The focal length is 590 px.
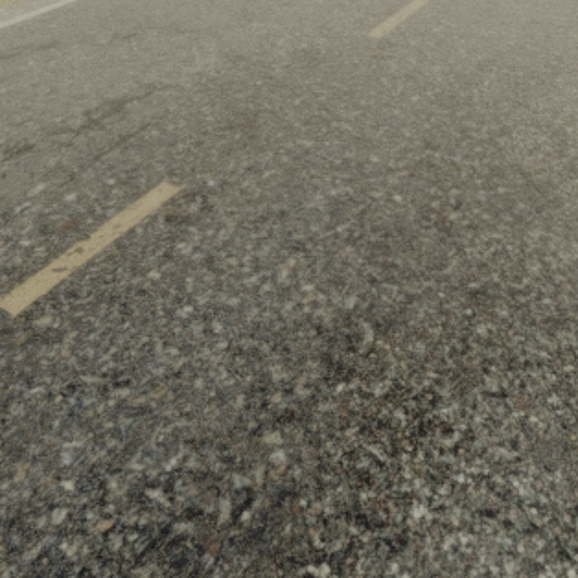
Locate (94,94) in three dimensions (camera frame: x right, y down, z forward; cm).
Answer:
(-177, -181, 552)

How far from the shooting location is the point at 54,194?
14.6 feet

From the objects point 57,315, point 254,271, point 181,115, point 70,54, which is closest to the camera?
point 57,315

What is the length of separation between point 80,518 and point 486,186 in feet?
12.2

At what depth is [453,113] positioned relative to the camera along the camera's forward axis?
5472mm

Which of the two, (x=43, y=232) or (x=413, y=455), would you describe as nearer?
(x=413, y=455)

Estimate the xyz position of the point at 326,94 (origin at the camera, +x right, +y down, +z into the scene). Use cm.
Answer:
(38, -189, 561)

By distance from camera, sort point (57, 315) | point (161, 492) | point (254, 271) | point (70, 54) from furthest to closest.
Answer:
1. point (70, 54)
2. point (254, 271)
3. point (57, 315)
4. point (161, 492)

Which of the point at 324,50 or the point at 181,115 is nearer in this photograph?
the point at 181,115

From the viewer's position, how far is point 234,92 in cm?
559

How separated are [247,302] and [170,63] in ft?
11.2

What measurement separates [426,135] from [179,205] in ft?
7.61

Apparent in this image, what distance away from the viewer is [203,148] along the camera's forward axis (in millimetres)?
4911

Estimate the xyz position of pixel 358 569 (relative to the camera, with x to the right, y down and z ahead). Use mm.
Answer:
(323, 1255, 2691)

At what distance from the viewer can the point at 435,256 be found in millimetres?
4101

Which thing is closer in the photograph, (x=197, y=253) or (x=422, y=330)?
(x=422, y=330)

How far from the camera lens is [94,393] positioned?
10.7 feet

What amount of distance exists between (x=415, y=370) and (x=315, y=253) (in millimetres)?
1115

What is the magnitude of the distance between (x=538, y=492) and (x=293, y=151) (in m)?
3.18

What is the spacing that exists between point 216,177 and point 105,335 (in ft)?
5.45

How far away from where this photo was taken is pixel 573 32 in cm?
702

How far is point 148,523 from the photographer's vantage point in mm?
2802

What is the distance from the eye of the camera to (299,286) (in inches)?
151
